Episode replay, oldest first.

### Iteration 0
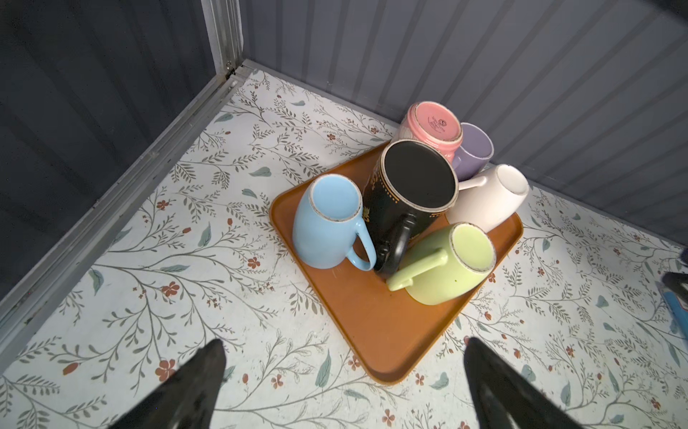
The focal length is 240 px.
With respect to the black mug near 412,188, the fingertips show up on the left side of the frame.

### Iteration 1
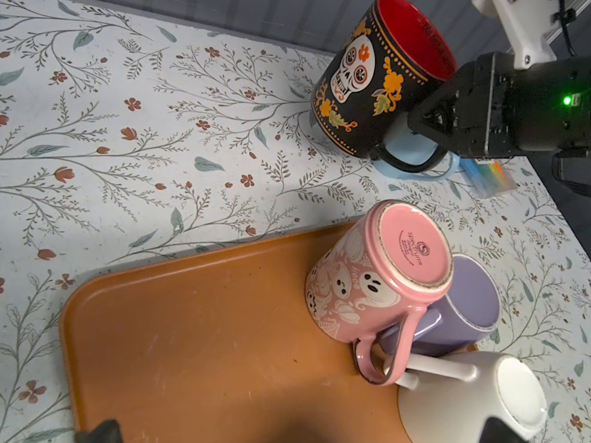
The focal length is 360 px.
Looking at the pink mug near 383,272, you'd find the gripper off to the left in this shot.
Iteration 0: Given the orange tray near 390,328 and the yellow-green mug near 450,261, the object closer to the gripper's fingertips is the yellow-green mug.

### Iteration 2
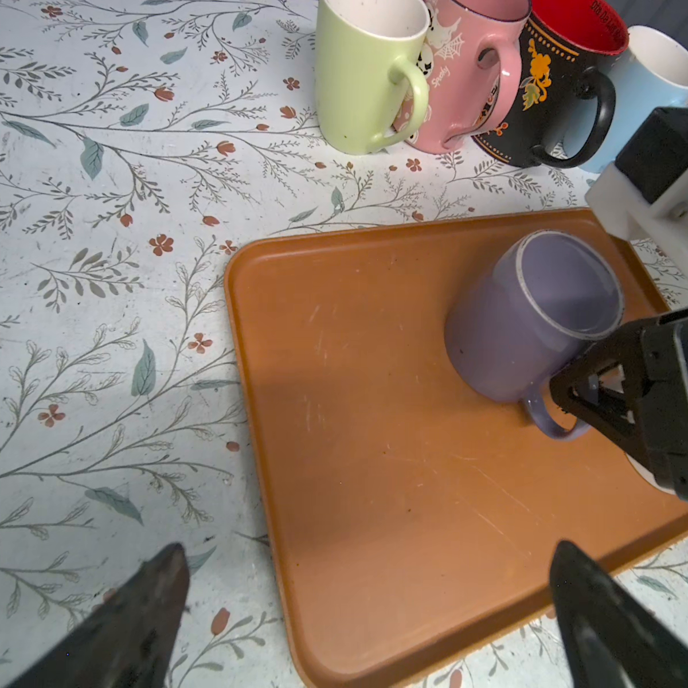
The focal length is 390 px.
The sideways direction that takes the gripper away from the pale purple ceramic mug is left.
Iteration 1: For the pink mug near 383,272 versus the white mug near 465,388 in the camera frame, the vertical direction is up.
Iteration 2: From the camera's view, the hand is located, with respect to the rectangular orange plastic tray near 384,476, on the left.
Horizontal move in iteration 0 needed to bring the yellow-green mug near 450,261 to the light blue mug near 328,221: left.
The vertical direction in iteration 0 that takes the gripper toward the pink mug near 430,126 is up.
